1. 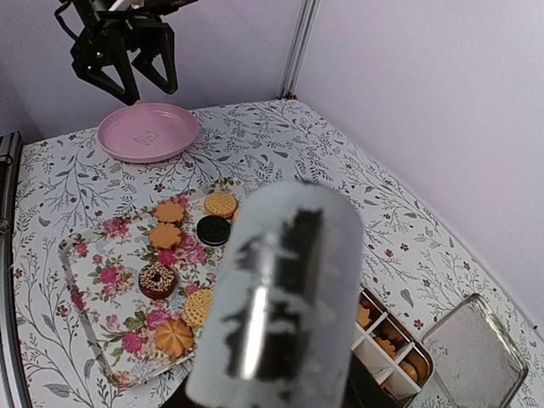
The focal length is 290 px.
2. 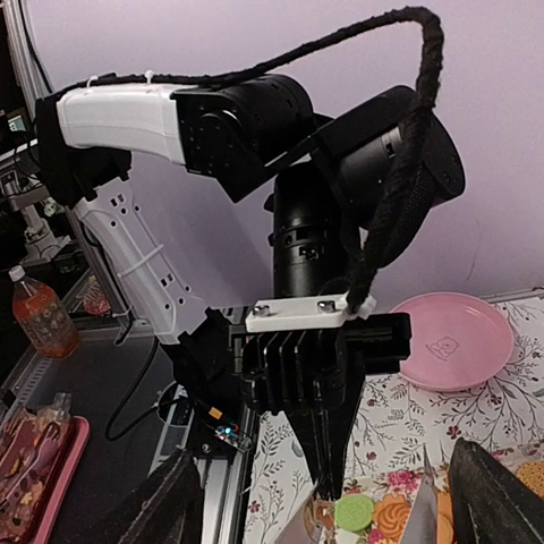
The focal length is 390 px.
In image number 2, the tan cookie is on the right.
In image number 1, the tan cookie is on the left.
